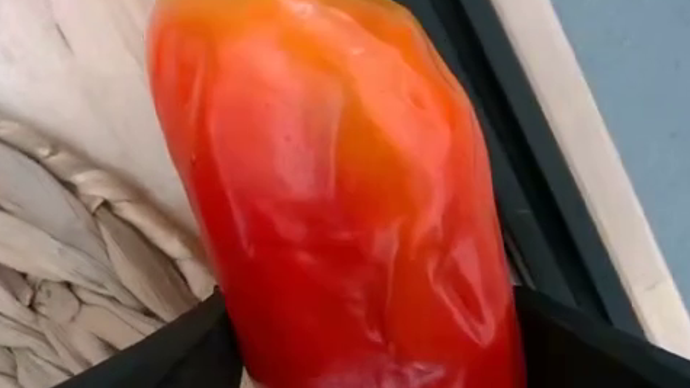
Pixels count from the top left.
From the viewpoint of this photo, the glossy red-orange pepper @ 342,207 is 0.07 m away.
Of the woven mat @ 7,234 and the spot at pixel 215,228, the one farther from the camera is the woven mat @ 7,234.
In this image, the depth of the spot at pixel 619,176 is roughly 0.13 m.
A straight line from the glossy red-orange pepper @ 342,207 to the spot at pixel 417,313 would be 0.02 m long.
